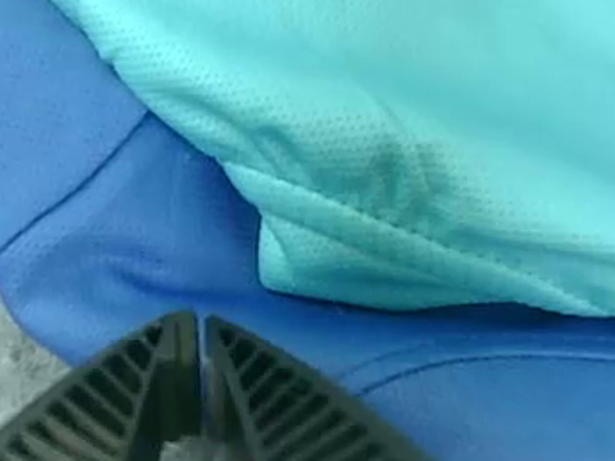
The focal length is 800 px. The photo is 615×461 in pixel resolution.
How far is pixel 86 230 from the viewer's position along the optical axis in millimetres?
132

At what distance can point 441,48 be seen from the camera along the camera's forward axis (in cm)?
12.8

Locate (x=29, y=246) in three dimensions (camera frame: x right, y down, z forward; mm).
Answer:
(-46, 3, 130)

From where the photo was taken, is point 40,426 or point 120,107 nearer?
point 40,426

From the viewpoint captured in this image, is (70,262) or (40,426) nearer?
(40,426)

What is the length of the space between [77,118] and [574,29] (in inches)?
3.32

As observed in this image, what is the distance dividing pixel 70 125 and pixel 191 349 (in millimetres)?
46

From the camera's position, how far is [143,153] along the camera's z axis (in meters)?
0.137

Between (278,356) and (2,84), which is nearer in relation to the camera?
(278,356)

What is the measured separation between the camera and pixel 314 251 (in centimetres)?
12.6

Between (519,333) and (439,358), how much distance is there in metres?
0.014

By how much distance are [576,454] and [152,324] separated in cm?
6.6

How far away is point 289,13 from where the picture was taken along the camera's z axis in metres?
0.124

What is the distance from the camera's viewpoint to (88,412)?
0.104 m

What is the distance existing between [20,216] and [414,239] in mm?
64

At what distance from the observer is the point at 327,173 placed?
119mm

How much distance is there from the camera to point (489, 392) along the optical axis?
0.125m

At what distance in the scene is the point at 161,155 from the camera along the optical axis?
13.8 centimetres

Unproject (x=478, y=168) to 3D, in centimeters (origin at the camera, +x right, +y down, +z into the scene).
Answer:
(2.5, -0.9, 12.0)

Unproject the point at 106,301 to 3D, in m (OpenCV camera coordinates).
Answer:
(-0.033, 0.012, 0.132)

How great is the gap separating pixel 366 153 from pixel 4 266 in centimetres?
6.3
